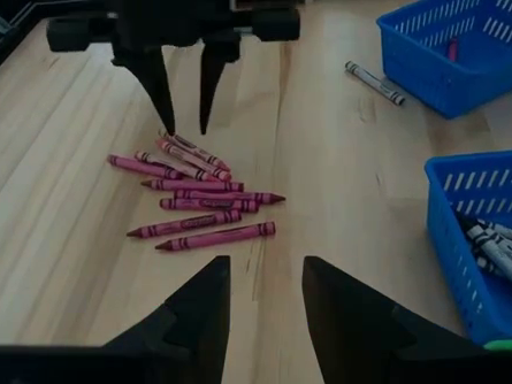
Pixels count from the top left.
Which piece, left or right, would the silver-grey crayon at (480,239) land in if the picture were sliced top to bottom at a point between the silver-grey crayon at (480,239) and the magenta crayon at (262,229)? Right
If I put my fingers on the right side of the magenta crayon at (262,229), from the camera's view, are they between the magenta crayon at (262,229) and the silver-grey crayon at (480,239)? Yes
